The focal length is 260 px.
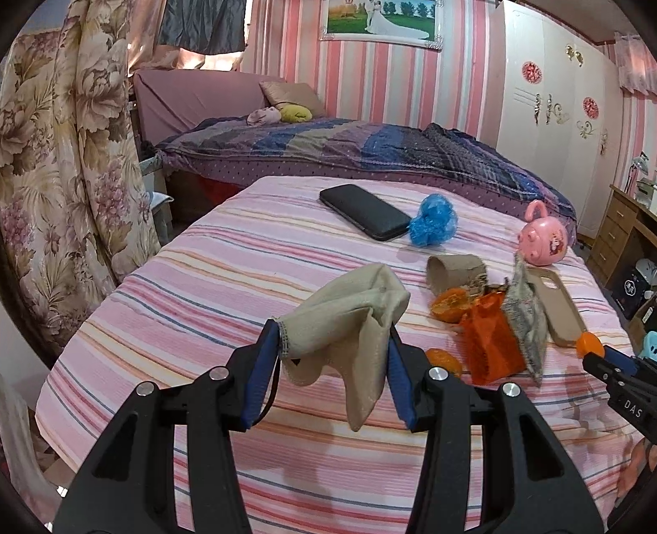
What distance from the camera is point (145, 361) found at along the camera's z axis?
160 millimetres

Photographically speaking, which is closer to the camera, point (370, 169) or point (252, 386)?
point (252, 386)

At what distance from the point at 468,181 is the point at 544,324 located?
0.77 m

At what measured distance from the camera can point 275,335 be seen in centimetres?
10.6

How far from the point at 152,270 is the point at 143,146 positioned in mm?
1321

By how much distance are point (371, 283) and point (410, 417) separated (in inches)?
2.89

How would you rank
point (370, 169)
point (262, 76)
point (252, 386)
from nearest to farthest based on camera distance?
point (252, 386) → point (370, 169) → point (262, 76)

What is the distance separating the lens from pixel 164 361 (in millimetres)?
164

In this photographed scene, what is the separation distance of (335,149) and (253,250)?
0.77 m

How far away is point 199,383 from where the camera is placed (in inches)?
2.69

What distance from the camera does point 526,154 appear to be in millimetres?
1596

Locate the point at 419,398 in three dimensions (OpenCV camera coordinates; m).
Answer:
(0.028, 0.041, 0.069)

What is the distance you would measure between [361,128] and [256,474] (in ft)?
5.18

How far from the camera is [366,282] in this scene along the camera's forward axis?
129mm

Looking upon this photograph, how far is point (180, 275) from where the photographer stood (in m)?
0.25

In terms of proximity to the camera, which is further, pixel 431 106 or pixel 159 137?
pixel 431 106

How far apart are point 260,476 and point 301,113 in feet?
6.68

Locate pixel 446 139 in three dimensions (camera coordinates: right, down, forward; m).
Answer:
(0.811, -0.868, 1.482)

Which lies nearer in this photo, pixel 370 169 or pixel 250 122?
pixel 370 169

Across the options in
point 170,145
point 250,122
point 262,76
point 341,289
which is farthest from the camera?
point 262,76

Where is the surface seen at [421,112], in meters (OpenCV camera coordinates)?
(0.985, -1.619, 2.229)

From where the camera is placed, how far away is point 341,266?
288mm

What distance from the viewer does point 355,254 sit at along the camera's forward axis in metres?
0.31
